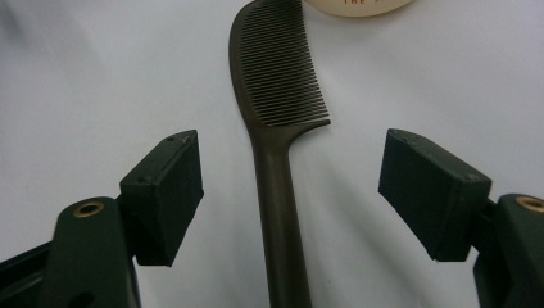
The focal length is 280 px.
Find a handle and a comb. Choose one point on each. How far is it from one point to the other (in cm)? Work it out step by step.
Handle: pixel (284, 253), depth ≈ 13.4 cm
Comb: pixel (272, 73), depth ≈ 17.1 cm
Offset across the image ≈ 9.7 cm
Depth offset = 17.1 − 13.4 = 3.7 cm
Total distance = √(offset across the image² + depth offset²) = √(9.7² + 3.7²) = 10.4 cm
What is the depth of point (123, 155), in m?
0.183
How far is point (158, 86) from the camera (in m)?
0.194
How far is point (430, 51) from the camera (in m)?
0.159
